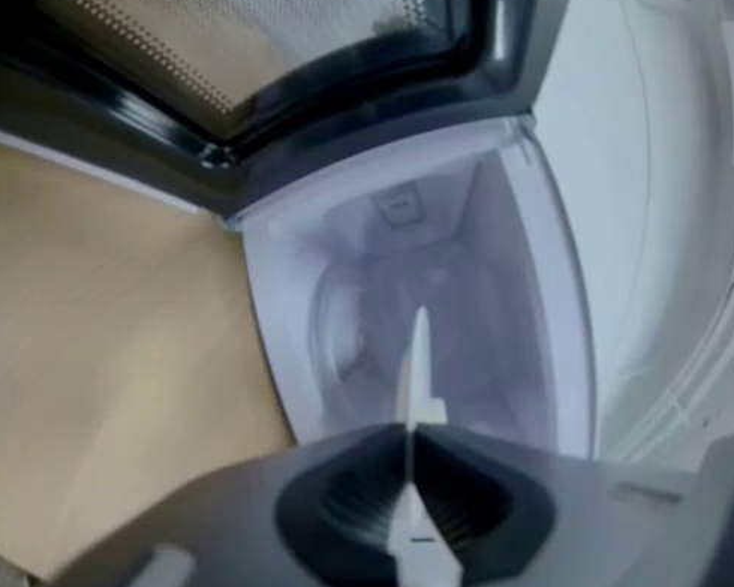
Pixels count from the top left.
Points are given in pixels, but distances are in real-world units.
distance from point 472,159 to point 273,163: 5.2 inches
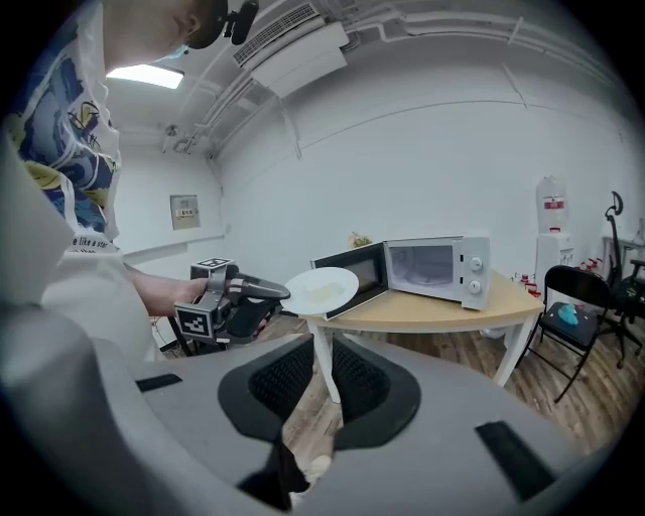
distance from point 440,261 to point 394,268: 8.9 inches
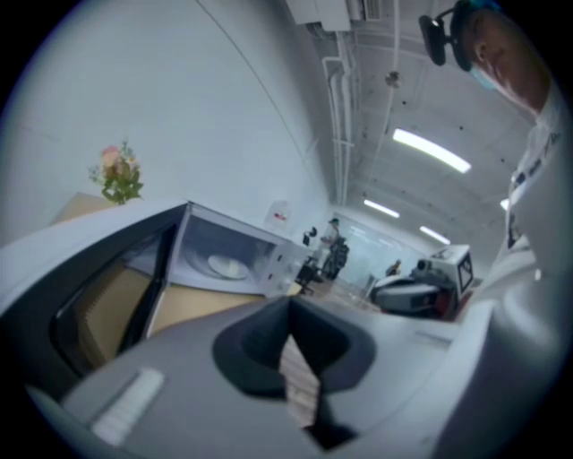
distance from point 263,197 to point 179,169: 42.0 inches
